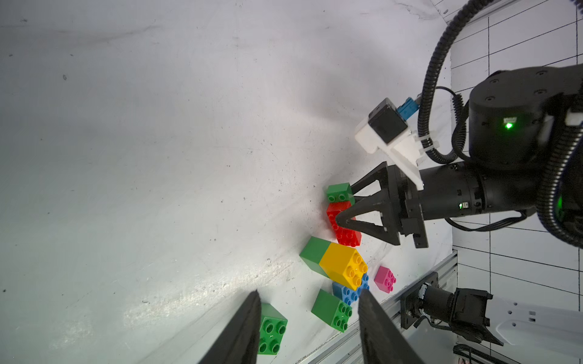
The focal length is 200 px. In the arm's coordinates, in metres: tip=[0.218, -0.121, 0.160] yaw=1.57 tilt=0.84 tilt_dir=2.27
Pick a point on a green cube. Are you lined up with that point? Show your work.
Green cube: at (339, 190)
Where the gripper would land, going straight down: (301, 298)
Offset right in the picture ≈ 0.164 m
Offset up in the picture ≈ 0.047 m
Picture right, in the arm's axes = (cos(yaw), sin(yaw)) = (cos(1.57), sin(1.57)) = (0.001, 1.000)
Picture up, in the arm's axes = (-sin(yaw), cos(yaw)) = (-1.000, 0.001)
Move = offset right * picture right + offset up * picture up = 0.164 * (0.001, 1.000) + 0.047 * (-1.000, 0.001) = (-0.047, 0.164) m
New position = tip + move = (0.218, -0.121) + (-0.047, 0.164) = (0.171, 0.043) m
Distance to move = sqrt((-0.047)^2 + 0.164^2) = 0.171 m
Lined up (within 0.02 m)? 0.171 >= 0.02, so no
